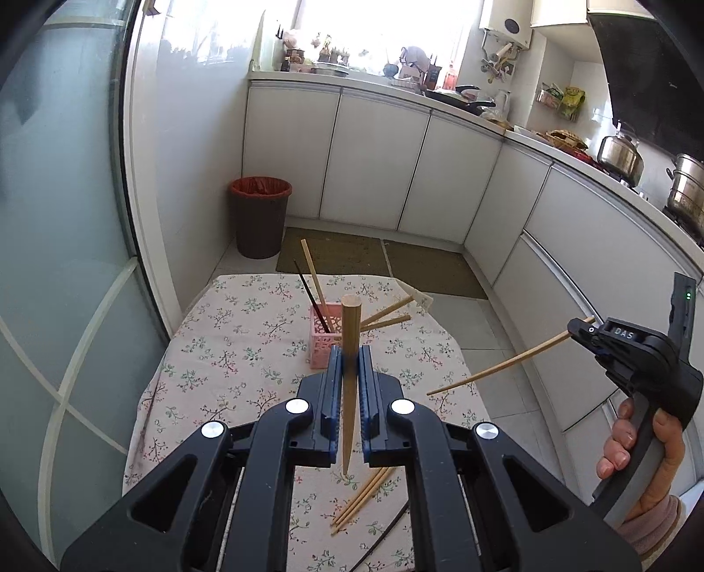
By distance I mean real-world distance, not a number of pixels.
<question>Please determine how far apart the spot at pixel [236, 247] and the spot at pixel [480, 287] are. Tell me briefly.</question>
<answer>Around 47.3 inches.</answer>
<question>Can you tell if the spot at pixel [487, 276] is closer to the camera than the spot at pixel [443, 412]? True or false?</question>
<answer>false</answer>
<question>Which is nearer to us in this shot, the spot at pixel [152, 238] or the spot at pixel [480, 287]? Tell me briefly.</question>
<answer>The spot at pixel [152, 238], by the look of it.</answer>
